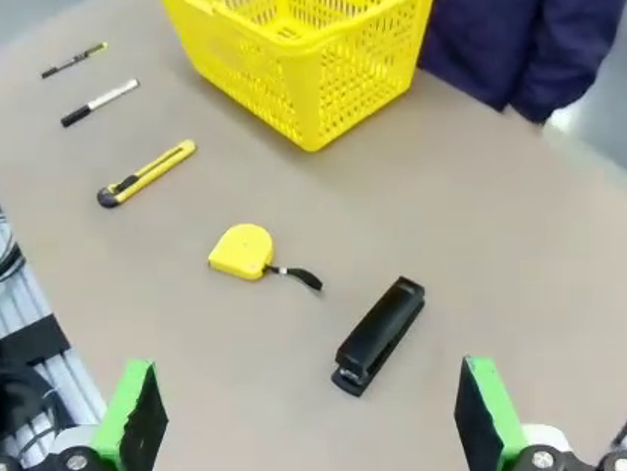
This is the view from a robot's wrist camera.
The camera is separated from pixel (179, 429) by 48.3 centimeters.
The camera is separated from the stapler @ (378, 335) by 48.2 centimeters.
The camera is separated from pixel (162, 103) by 77.2 centimeters.
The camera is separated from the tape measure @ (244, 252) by 57.3 centimeters.
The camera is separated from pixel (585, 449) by 43.5 centimeters.
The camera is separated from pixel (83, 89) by 81.9 centimeters.
